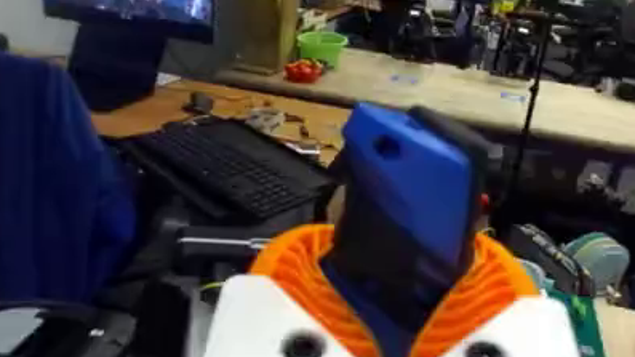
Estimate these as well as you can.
Q: distance between the surface at (255, 80) and the surface at (631, 114)? -> 1.50 m
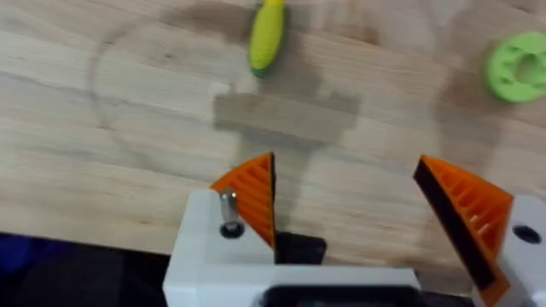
Q: distance between the surface at (358, 113) and the surface at (158, 157)? -> 0.28 m
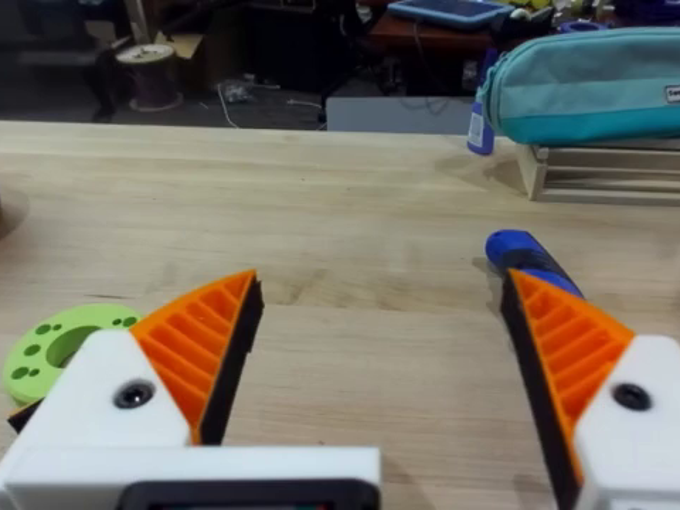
Q: distance between the surface at (370, 400) and the surface at (638, 179)? -> 0.37 m
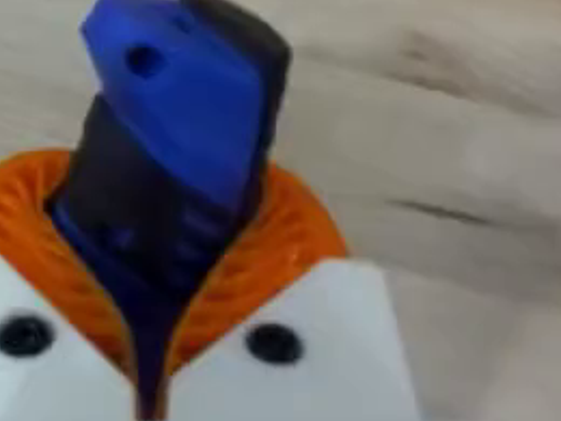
Q: distance between the surface at (406, 249) and the surface at (33, 74)? -> 0.22 m
